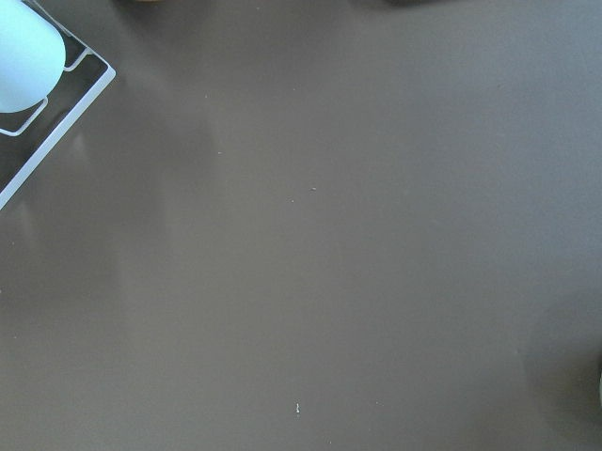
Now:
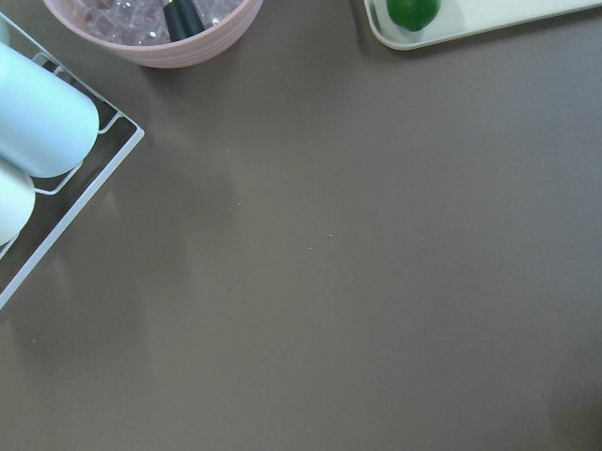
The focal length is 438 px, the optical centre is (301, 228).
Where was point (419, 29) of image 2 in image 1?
out of view
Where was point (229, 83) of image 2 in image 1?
[209, 22]
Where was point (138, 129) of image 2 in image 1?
[109, 68]
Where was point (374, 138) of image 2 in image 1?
[361, 88]
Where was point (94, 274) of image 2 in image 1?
[62, 224]
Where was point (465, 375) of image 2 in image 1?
[443, 330]
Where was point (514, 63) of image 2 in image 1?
[505, 16]
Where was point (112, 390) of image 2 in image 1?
[83, 344]
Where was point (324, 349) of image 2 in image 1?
[304, 303]
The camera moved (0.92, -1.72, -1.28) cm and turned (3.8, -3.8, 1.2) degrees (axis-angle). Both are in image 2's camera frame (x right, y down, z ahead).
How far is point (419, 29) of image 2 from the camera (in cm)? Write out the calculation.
Same point in image 1: out of view, so can't triangulate
Depth by eye: about 41.0 cm
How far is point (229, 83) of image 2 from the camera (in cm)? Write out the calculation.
Same point in image 1: (209, 22)
Lens distortion: small
With the camera's turn undone = (209, 22) rotated by (-3.8, 3.8, -1.2) degrees = (237, 60)
Parallax in y = 60 - 83 = -23 px
Pixels from centre = 60 - 228 = -168 px
Depth = (focal length * move down - pixels from centre * move ahead) / parallax = (438 * (-1.72) - (-168) * (-1.28)) / (-23) = (-753.36 - 215.04) / (-23) = -968.4 / (-23) = 42.1 cm
